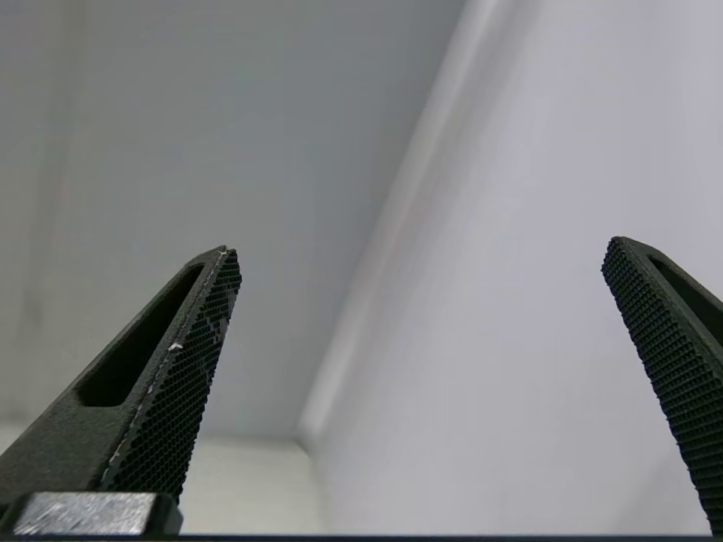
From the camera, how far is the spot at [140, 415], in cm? The camera is 7.7 cm from the spot at [140, 415].
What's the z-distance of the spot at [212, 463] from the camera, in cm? Somewhere near 72.2 cm.
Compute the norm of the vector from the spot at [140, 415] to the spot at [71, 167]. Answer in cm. I get 57.3 cm.
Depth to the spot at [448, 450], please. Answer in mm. Somewhere near 517 mm.
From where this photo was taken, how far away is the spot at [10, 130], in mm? Roughly 527 mm from the viewpoint.
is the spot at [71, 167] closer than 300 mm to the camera Nope
